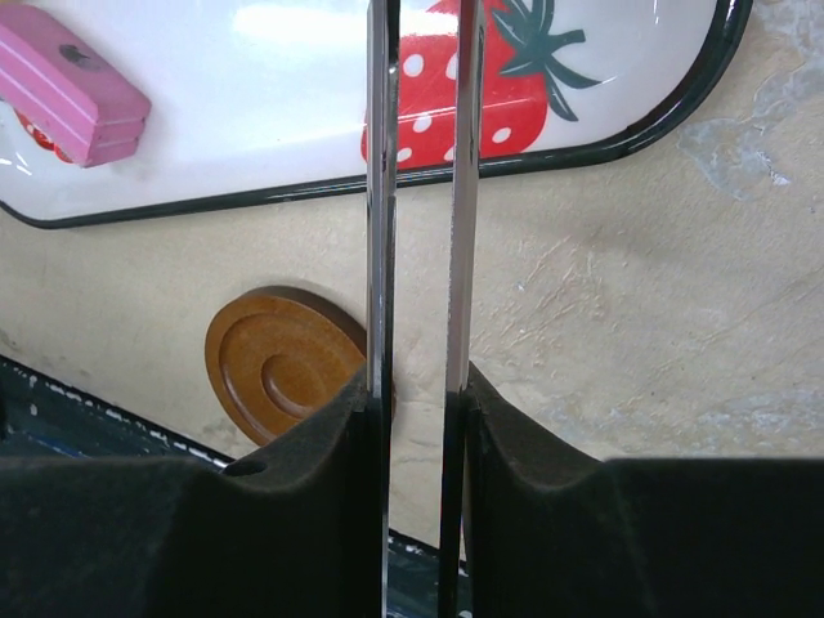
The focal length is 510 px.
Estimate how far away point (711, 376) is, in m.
0.20
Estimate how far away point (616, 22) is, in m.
0.16
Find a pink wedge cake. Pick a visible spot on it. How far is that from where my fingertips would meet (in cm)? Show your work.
Where the fingertips would meet: at (416, 369), depth ≈ 15.0 cm
Pink wedge cake: at (58, 83), depth ≈ 20.3 cm
Forward = object depth - fingertip depth = 20.3 - 15.0 = 5.3 cm
Right of the fingertips ≈ -14.6 cm
Down from the fingertips ≈ -11.1 cm
Total distance = √(forward² + right² + down²) = √(5.3² + (-14.6)² + (-11.1)²) = 19.1 cm
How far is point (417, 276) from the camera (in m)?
0.22
